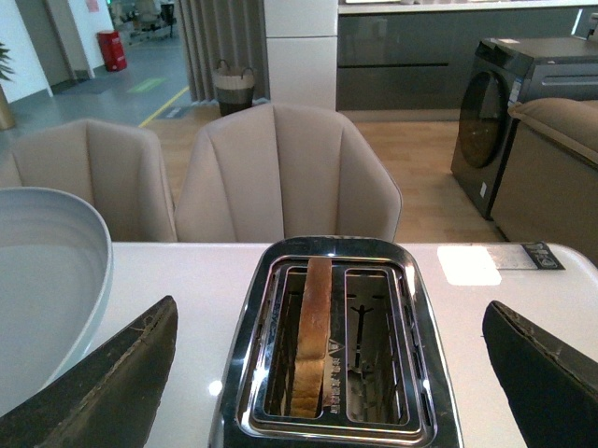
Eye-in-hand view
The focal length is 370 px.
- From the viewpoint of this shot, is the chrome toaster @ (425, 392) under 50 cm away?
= yes
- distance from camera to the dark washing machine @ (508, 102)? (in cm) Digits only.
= 183.4
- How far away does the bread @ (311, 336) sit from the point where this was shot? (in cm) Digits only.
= 23.9
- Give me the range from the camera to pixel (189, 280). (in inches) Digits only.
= 24.8
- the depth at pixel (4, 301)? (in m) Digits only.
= 0.215
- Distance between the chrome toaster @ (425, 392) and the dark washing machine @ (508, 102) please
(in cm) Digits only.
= 200.1
